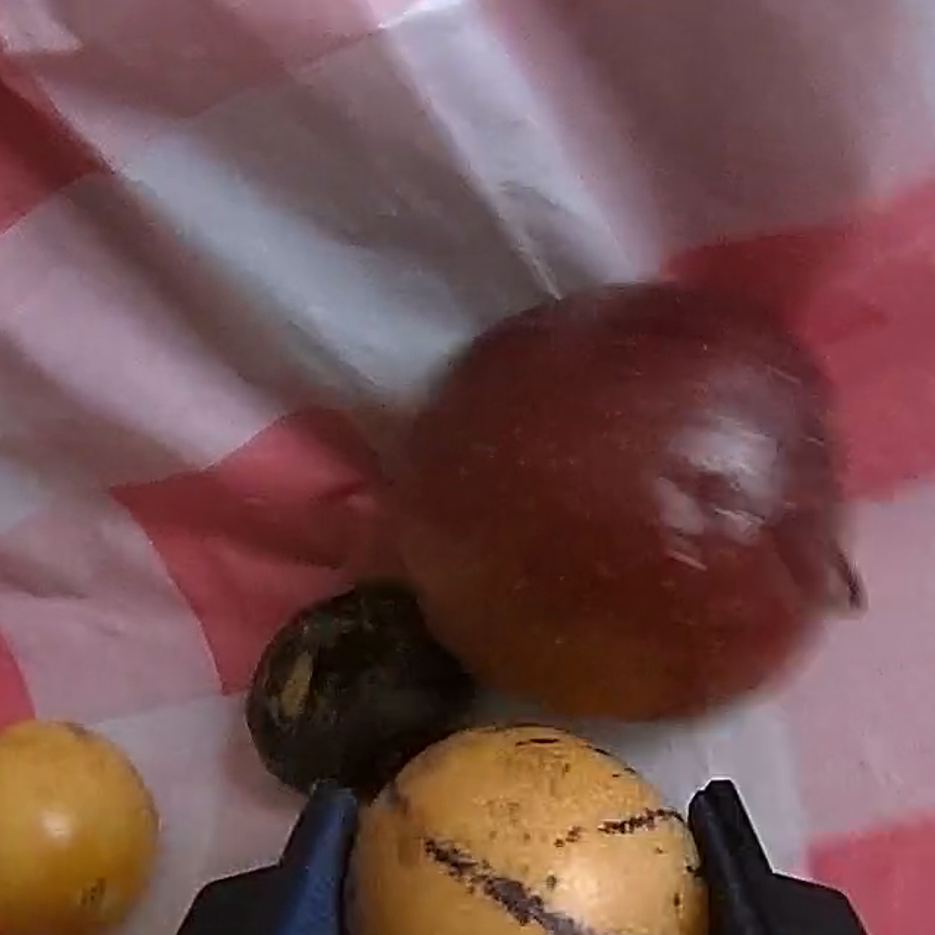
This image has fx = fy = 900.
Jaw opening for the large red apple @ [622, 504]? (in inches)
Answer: About 2.3 in across.
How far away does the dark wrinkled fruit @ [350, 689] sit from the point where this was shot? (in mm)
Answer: 151 mm or so.
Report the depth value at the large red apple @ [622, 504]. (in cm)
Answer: It's about 10.4 cm away.
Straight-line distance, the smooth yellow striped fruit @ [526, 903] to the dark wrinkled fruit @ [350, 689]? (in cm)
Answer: Roughly 6.7 cm in a straight line.
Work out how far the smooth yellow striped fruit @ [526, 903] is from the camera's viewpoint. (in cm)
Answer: Its depth is about 9.3 cm.
